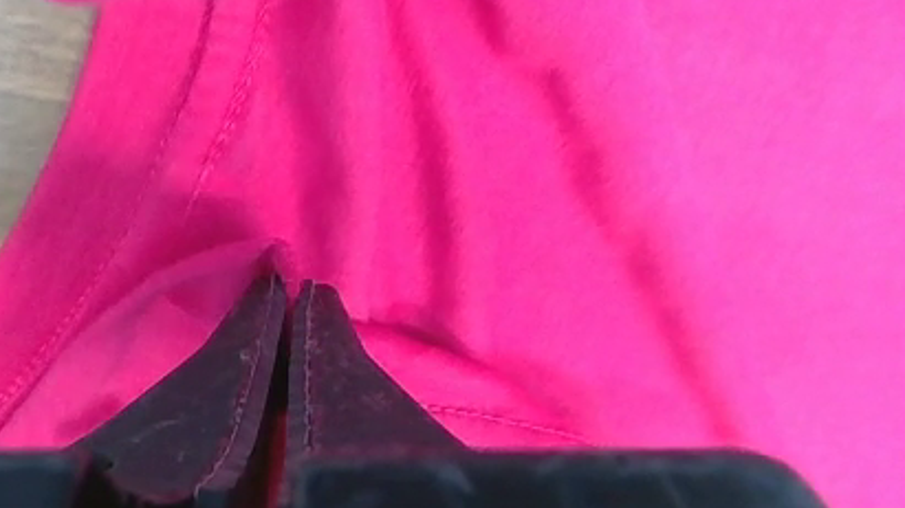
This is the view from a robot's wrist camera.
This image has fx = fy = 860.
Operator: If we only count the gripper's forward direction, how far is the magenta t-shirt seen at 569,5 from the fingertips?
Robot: Approximately 4 cm.
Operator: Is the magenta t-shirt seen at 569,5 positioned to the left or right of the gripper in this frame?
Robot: I'd say right.
